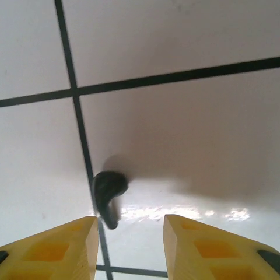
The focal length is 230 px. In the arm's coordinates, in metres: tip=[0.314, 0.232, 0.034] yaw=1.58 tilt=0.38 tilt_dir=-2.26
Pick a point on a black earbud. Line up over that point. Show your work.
Black earbud: at (109, 188)
Going straight down, the gripper lands at: (144, 202)
Error right in the image ≈ -0.015 m
Error up in the image ≈ 0.009 m
Image right, in the arm's axes = (cos(yaw), sin(yaw)) = (cos(1.58), sin(1.58)) = (-0.009, 1.000)
Image up, in the arm's axes = (-sin(yaw), cos(yaw)) = (-1.000, -0.009)
Move = error right × image right + error up × image up = -0.015 × (-0.009, 1.000) + 0.009 × (-1.000, -0.009) = (-0.009, -0.015) m
Target = tip + move = (0.314, 0.232) + (-0.009, -0.015) = (0.305, 0.217) m
Length of the move = √((-0.009)² + (-0.015)²) = 0.017 m
Already lined up (within 0.02 m)? 0.017 < 0.02, so yes
